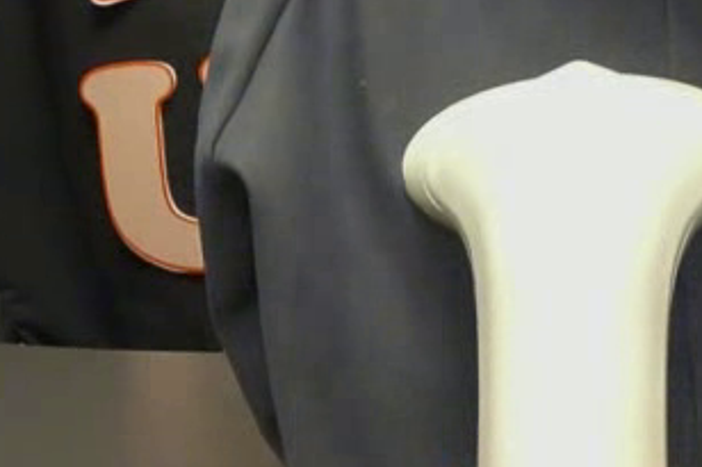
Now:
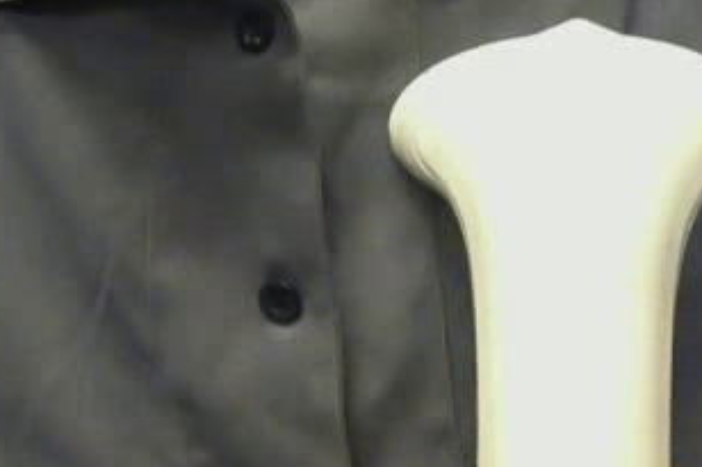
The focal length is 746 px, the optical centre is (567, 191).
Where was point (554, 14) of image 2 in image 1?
out of view
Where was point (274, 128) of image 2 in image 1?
out of view
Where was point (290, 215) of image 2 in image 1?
out of view
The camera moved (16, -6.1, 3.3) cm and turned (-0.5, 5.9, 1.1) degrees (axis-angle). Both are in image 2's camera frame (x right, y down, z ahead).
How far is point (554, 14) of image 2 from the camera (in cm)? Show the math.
Match in image 1: out of view, so can't triangulate
Estimated depth ≈ 25.8 cm
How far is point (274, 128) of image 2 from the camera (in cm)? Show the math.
Match in image 1: out of view, so can't triangulate
Estimated depth ≈ 23.3 cm
